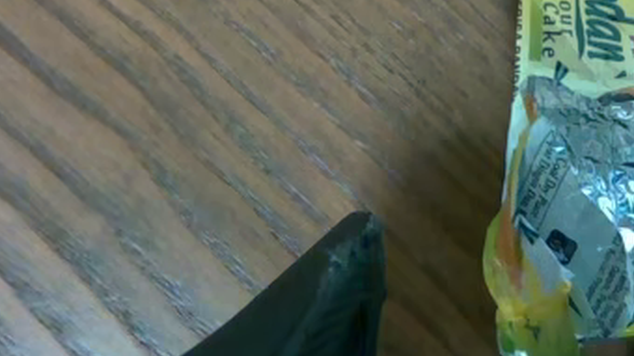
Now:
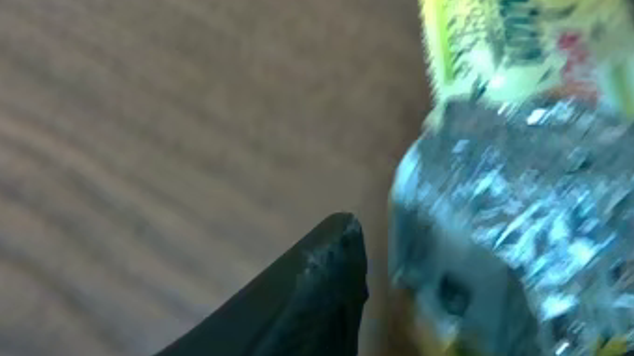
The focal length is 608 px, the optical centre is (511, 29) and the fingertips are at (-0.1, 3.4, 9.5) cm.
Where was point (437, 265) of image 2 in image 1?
[548, 223]
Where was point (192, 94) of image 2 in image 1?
[297, 11]
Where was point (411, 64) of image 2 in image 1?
[498, 33]
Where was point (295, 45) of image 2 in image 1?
out of view
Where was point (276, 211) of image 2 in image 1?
[361, 138]
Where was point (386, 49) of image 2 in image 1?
[478, 14]
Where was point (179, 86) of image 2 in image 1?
[285, 1]
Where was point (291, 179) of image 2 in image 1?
[377, 113]
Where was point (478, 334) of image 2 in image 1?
[576, 283]
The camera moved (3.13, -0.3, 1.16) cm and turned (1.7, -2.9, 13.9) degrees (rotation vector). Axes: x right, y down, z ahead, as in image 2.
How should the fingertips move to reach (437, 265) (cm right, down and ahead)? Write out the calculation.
Same point in image 1: (548, 223)
Lens distortion: small
Without the rotation = (548, 223) rotated by (-1.7, 2.9, -13.9) degrees = (628, 226)
Parallax in x = 628 - 437 = 191 px
Pixels from centre = 628 - 511 = 117 px
Depth = (focal length * move right - pixels from centre * move ahead) / parallax = (608 * 3.13 - 117 * 1.16) / 191 = (1903.04 - 135.72) / 191 = 1767.32 / 191 = 9.3 cm
Right of the camera = (x - centre x) * depth / focal length = (437 - 511) * 9.3 / 608 = -1.1 cm
Down from the camera = (y - centre y) * depth / focal length = (265 - 29) * 9.3 / 608 = 3.6 cm
From the fingertips = (right, down, depth) - fingertips = (-1.1, 3.6, 9.3) - (-0.1, 3.4, 9.5) = (-1.0, 0.2, -0.2) cm
Between the fingers? yes
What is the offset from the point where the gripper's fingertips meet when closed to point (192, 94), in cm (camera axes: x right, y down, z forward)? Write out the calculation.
Same point in image 1: (297, 11)
Lens distortion: small
Without the rotation = (297, 11) rotated by (-1.7, 2.9, -13.9) degrees = (335, 76)
Parallax in x = 335 - 192 = 143 px
Pixels from centre = 335 - 511 = -176 px
Depth = (focal length * move right - pixels from centre * move ahead) / parallax = (608 * 3.13 - (-176) * 1.16) / 143 = (1903.04 - (-204.16)) / 143 = 2107.2 / 143 = 14.7 cm
Right of the camera = (x - centre x) * depth / focal length = (192 - 511) * 14.7 / 608 = -7.7 cm
Down from the camera = (y - centre y) * depth / focal length = (94 - 29) * 14.7 / 608 = 1.6 cm
From the fingertips = (right, down, depth) - fingertips = (-7.7, 1.6, 14.7) - (-0.1, 3.4, 9.5) = (-7.6, -1.8, 5.2) cm
Between the fingers? no
